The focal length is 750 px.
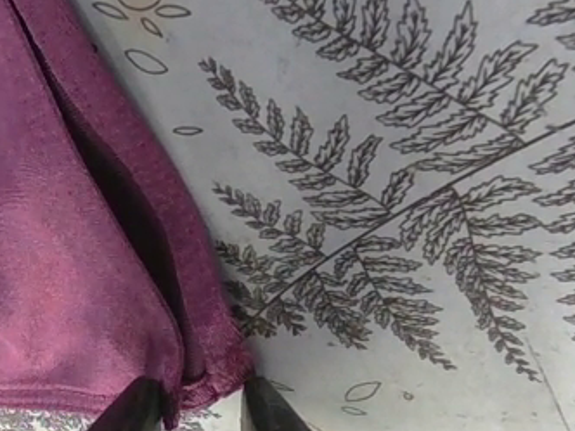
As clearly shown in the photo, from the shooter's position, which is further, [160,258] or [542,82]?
[160,258]

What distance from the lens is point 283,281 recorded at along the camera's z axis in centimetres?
12.8

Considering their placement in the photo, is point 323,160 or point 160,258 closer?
point 323,160

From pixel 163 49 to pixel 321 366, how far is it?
2.45 inches

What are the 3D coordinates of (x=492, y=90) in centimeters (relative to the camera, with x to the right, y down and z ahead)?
(2.4, -1.5, 9.6)

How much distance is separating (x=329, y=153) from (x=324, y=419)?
0.196 feet

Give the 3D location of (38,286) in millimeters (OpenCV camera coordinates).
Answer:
(-53, 15, 153)

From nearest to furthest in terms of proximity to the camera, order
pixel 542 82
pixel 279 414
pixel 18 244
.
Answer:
pixel 542 82 → pixel 279 414 → pixel 18 244

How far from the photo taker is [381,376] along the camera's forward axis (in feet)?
0.431

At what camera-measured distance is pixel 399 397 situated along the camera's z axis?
13.3 centimetres

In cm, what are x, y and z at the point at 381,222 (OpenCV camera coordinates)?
(1.3, 0.1, 11.3)

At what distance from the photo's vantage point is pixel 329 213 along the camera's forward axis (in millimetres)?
116

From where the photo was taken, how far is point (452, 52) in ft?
0.311

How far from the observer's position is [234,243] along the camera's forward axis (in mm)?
127

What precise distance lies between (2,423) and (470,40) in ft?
0.568

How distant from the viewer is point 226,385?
14.5 cm

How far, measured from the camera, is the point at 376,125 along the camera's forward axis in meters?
0.104

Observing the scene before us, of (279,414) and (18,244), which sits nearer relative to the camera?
(279,414)

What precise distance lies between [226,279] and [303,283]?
0.015m

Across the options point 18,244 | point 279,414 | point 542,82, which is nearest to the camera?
point 542,82

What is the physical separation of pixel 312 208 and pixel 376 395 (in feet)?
0.131

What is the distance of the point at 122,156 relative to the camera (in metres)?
0.123
